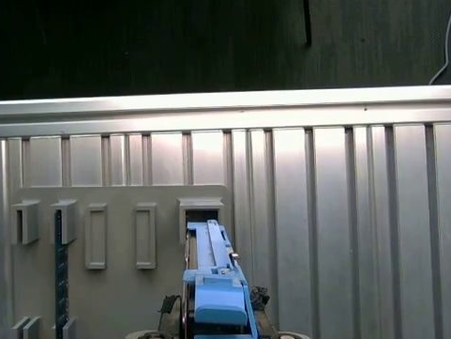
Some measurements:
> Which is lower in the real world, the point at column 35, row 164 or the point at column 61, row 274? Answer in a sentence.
It's the point at column 35, row 164.
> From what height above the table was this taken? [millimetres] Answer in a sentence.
It's 362 mm up.
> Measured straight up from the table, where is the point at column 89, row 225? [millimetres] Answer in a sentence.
It's 18 mm up.
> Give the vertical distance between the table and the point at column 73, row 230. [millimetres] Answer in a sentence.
It's 18 mm up.
